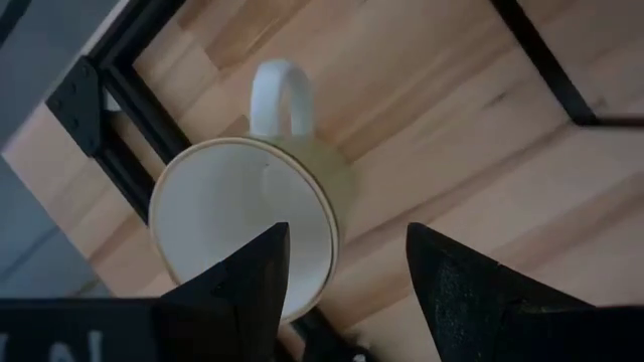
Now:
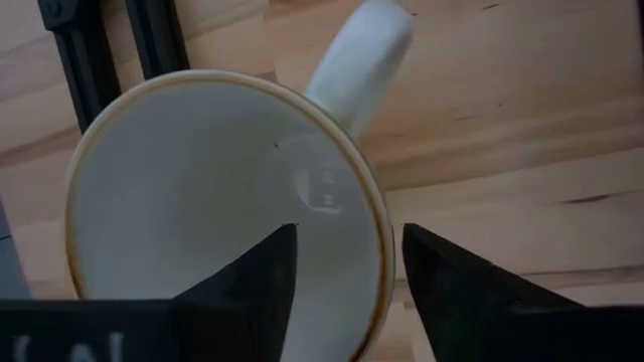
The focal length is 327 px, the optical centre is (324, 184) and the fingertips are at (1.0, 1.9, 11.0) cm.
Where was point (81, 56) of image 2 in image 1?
[117, 166]
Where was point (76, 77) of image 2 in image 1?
[122, 182]
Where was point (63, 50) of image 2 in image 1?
[105, 167]
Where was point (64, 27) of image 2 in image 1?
[99, 151]
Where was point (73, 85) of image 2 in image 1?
[122, 188]
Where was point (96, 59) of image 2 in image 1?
[127, 164]
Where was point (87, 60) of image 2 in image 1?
[122, 167]
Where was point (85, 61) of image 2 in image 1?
[121, 168]
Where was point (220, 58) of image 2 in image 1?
[205, 124]
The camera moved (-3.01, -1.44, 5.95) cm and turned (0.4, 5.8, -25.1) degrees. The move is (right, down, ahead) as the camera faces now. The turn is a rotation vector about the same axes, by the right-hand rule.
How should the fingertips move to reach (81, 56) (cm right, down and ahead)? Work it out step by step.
Same point in image 1: (117, 166)
Lens distortion: small
Without the rotation = (117, 166) rotated by (-0.4, -5.8, 25.1) degrees = (98, 68)
Shift in x = 98 - 81 = 17 px
Pixels from centre = 98 - 324 = -226 px
Depth = (focal length * move right - pixels from centre * move ahead) / shift = (327 * (-3.01) - (-226) * 5.95) / 17 = (-984.27 - (-1344.7)) / 17 = 360.43 / 17 = 21.2 cm
Right of the camera: about -16.0 cm
Down from the camera: about -8.4 cm
Offset = (right, down, depth) - fingertips = (-16.0, -8.4, 21.2) - (1.0, 1.9, 11.0) = (-17.0, -10.3, 10.2) cm
Between the fingers? no
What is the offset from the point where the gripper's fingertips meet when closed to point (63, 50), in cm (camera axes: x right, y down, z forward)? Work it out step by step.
Same point in image 1: (105, 167)
Lens distortion: small
Without the rotation = (105, 167) rotated by (-0.4, -5.8, 25.1) degrees = (85, 63)
Shift in x = 85 - 63 = 22 px
Pixels from centre = 85 - 324 = -239 px
Depth = (focal length * move right - pixels from centre * move ahead) / shift = (327 * (-3.01) - (-239) * 5.95) / 22 = (-984.27 - (-1422.05)) / 22 = 437.78 / 22 = 19.9 cm
Right of the camera: about -16.1 cm
Down from the camera: about -8.2 cm
Offset = (right, down, depth) - fingertips = (-16.1, -8.2, 19.9) - (1.0, 1.9, 11.0) = (-17.1, -10.1, 8.9) cm
Between the fingers? no
